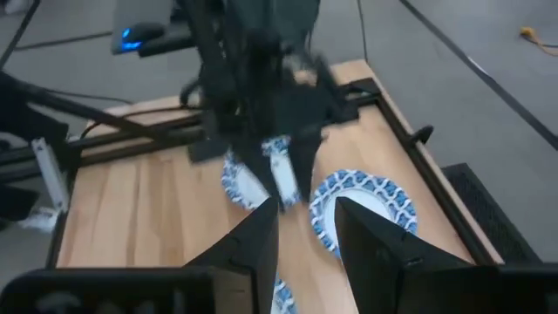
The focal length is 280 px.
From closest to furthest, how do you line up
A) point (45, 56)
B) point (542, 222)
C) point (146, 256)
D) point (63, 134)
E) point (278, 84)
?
1. point (278, 84)
2. point (146, 256)
3. point (63, 134)
4. point (542, 222)
5. point (45, 56)

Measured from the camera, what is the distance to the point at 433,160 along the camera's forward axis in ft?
1.962

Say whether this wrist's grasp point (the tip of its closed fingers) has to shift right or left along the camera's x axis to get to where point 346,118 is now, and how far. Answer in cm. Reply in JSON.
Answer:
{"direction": "right", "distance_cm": 6.1}

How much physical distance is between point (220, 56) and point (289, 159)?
5.34 inches

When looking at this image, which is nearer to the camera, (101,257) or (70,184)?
(101,257)

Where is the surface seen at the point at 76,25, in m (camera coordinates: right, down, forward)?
(-1.896, -1.243, 2.622)

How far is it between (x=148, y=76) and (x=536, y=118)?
2.729 meters

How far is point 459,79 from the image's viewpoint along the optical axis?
6.918ft

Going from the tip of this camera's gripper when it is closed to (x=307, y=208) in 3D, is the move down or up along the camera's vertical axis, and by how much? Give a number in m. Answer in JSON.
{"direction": "down", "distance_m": 0.078}

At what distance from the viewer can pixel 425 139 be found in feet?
2.053

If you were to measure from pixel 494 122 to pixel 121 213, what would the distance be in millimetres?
2182

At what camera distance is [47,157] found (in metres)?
0.557

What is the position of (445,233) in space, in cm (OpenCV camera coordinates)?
(30.5, 13.6, 51.4)

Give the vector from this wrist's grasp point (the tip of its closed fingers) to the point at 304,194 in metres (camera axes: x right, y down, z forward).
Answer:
(0.018, 0.022, 0.208)

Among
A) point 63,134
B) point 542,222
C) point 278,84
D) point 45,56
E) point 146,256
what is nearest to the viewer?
point 278,84

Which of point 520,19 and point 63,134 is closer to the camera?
point 63,134

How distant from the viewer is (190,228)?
0.541m

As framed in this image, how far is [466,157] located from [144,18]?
1795 mm

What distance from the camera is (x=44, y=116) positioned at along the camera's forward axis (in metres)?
0.539

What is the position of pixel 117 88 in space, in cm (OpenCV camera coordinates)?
(-119.6, -51.9, 208.1)

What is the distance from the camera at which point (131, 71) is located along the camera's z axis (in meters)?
2.184

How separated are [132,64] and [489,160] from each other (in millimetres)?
2597

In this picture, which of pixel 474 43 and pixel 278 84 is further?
pixel 474 43

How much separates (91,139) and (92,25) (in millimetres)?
2632

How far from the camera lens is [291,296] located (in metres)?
0.421

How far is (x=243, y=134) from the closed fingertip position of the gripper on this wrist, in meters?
0.183

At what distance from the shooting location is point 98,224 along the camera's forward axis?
0.553 metres
